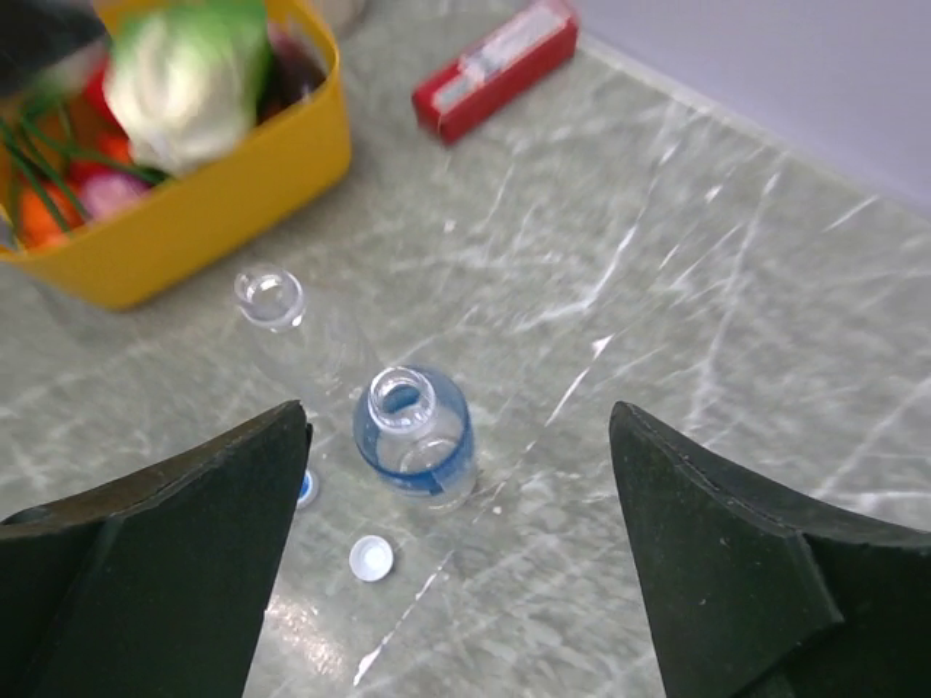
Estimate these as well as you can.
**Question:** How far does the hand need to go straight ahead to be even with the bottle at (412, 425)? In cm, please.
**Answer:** 6.4 centimeters

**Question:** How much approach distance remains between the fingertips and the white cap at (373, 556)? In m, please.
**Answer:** 0.068 meters

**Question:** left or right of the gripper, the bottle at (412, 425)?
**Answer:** Left

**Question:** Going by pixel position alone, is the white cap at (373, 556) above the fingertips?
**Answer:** No

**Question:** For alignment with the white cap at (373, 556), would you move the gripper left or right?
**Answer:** Left

